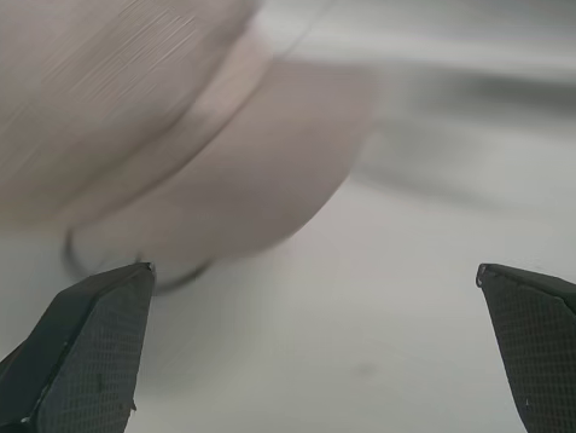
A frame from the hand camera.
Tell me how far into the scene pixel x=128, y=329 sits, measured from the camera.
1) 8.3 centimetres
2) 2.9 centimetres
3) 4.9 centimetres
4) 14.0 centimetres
1
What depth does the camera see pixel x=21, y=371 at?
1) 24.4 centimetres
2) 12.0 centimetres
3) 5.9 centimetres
3
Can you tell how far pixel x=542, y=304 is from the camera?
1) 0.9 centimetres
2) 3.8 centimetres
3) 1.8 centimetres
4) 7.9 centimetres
4
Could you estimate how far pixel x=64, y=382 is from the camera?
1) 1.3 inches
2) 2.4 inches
2
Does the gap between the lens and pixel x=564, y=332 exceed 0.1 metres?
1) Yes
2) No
2
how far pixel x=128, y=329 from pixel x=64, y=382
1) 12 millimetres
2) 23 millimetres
2
